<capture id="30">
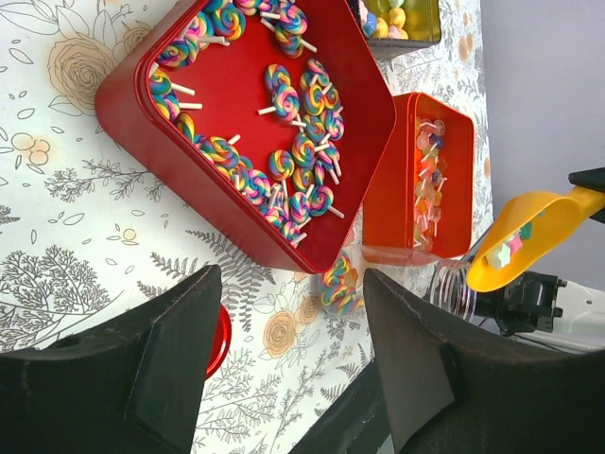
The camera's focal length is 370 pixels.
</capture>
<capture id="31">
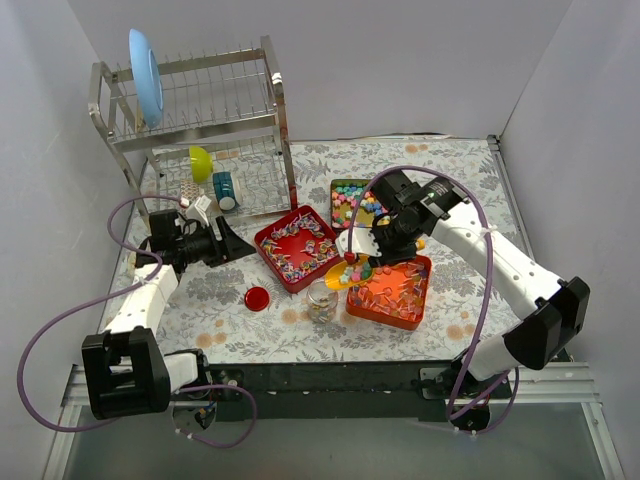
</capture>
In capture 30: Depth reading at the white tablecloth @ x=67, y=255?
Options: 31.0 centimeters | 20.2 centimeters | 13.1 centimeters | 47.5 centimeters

20.2 centimeters

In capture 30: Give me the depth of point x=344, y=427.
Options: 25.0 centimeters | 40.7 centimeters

40.7 centimeters

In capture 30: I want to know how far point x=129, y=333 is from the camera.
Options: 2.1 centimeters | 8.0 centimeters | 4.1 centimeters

8.0 centimeters

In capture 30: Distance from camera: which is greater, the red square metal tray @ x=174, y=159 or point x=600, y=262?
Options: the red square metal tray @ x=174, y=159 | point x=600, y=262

point x=600, y=262

